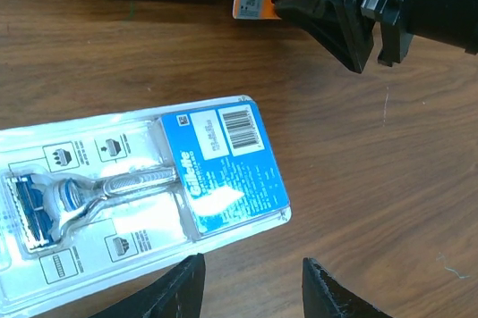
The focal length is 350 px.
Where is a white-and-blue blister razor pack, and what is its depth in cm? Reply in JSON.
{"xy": [96, 202], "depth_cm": 20.0}
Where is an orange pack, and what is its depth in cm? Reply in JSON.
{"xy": [252, 4], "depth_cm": 26.0}
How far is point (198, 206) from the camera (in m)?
0.219
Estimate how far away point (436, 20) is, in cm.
17.7
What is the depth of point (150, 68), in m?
0.242
